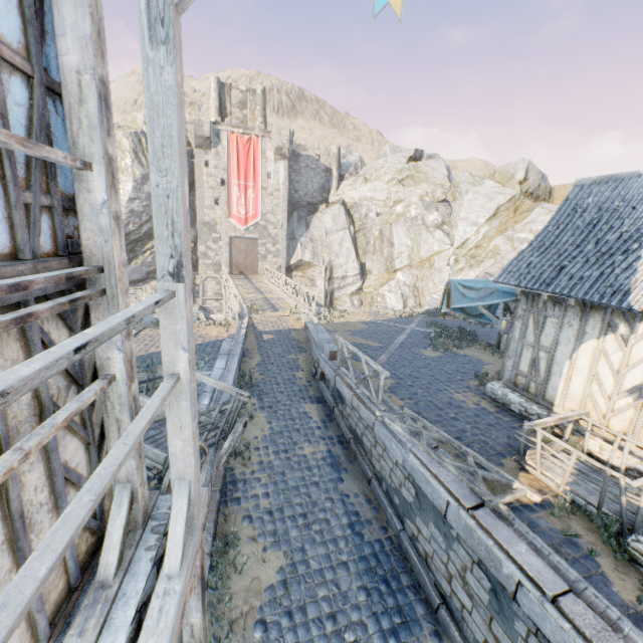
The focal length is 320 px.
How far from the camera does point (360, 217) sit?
36719 mm

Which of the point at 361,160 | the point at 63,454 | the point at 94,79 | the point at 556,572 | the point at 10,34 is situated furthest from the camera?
the point at 361,160

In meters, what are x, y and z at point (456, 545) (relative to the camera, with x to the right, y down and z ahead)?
(2.38, 3.94, 5.67)

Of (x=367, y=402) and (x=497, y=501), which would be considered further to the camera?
(x=367, y=402)

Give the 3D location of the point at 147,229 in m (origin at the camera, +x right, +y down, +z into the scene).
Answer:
(-16.60, -8.76, 30.62)

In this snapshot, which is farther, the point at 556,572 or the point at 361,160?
the point at 361,160

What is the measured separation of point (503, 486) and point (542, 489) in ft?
2.33

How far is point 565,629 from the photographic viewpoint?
12.6 feet

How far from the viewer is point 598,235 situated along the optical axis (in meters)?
7.92

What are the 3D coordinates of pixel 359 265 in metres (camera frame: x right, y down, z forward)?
(4.12, -6.10, 35.19)

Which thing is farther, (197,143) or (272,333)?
(197,143)

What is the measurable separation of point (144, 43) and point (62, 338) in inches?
98.6

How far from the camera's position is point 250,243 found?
34.1 meters

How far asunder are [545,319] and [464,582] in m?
6.37

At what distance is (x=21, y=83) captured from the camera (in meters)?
2.29

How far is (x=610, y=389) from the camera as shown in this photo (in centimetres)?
711

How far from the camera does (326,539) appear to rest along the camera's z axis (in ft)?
23.5

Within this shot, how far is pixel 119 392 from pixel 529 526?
6.37 m

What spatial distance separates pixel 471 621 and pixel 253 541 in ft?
14.1

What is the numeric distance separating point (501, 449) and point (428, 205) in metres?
30.0

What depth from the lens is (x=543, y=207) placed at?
90.7 feet

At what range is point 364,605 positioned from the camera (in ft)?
20.0

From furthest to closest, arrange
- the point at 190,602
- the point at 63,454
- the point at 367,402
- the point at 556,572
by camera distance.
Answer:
1. the point at 367,402
2. the point at 556,572
3. the point at 190,602
4. the point at 63,454
